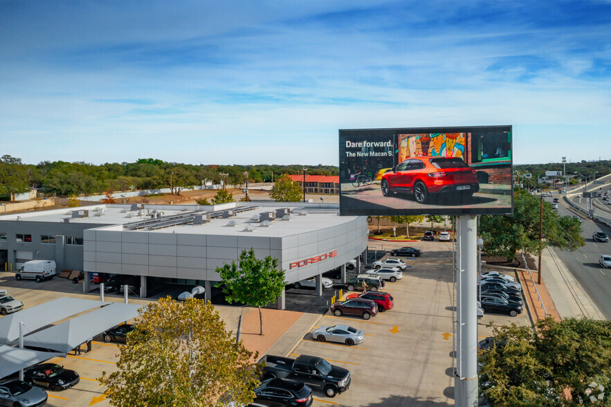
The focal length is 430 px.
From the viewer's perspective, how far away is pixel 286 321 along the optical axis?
29.7 meters

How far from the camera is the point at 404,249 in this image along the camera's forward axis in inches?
2105

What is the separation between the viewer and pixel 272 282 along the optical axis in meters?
27.5

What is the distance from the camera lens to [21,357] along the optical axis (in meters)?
20.5

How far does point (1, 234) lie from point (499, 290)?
163 feet

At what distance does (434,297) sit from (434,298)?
0.72 ft

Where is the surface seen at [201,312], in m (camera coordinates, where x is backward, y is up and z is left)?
(-15.03, -3.84, 3.68)

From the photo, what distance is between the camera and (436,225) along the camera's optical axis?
78.8 m

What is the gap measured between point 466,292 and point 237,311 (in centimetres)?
1879

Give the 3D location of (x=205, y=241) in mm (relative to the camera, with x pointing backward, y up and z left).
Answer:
(-33656, -3031, 7863)

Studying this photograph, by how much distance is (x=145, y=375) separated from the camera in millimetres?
12992

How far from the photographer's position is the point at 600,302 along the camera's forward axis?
109 ft

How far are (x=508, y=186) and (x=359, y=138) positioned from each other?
6.98m

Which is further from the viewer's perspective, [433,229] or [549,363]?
[433,229]

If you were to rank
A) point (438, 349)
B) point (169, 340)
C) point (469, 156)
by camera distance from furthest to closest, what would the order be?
point (438, 349)
point (469, 156)
point (169, 340)

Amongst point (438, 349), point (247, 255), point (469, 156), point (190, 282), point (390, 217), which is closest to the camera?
point (469, 156)

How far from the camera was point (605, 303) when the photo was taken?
3312cm

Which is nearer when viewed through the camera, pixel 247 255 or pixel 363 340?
pixel 363 340

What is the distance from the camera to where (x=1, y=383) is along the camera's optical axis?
61.6ft

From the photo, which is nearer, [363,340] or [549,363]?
[549,363]

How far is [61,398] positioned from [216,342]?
10.4 metres

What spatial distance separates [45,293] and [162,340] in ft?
93.5

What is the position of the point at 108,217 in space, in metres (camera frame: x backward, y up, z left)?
(-48.94, -1.63, 22.63)
